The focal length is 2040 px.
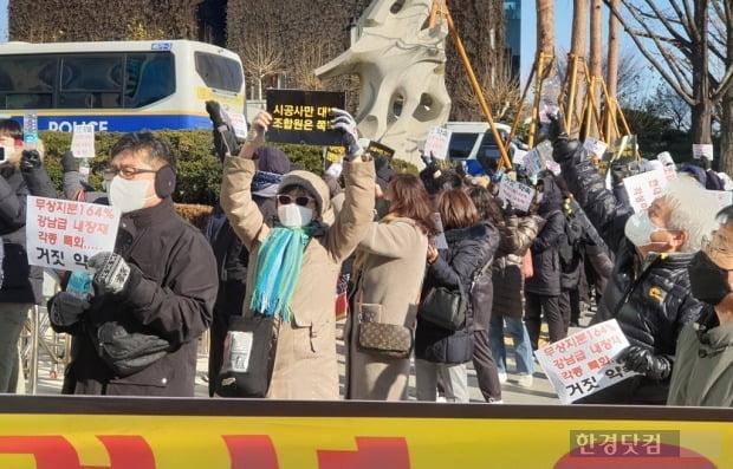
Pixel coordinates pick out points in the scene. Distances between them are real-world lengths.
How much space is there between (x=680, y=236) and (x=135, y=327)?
2316 millimetres

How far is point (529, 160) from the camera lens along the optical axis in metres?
15.9

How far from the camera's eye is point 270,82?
7694 centimetres

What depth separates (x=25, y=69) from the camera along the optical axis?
1698 inches

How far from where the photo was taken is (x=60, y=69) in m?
42.9

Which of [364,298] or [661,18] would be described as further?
[661,18]

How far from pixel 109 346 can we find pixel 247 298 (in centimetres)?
173

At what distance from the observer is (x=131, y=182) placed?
7.67m

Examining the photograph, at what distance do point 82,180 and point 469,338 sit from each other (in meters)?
5.37

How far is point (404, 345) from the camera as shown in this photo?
10297 mm

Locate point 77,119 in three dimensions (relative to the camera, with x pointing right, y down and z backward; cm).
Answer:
(-598, -237, -4216)

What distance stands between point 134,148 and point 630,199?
273 cm

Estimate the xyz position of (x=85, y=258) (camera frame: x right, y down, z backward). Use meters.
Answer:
(-1.00, 0.08, -7.27)

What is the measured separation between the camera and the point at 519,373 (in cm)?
1737

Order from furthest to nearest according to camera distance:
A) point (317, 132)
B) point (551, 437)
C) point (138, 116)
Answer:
point (138, 116) → point (317, 132) → point (551, 437)

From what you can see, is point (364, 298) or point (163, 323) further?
point (364, 298)

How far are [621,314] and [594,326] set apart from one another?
2.12 ft

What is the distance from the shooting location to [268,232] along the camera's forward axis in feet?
29.7

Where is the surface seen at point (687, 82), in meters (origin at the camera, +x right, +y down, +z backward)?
(5.88, -2.79, -37.34)

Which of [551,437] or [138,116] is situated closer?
[551,437]

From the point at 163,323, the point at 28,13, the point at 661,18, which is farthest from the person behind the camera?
the point at 28,13

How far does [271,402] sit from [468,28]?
73.9m

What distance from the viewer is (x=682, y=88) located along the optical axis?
35750 millimetres
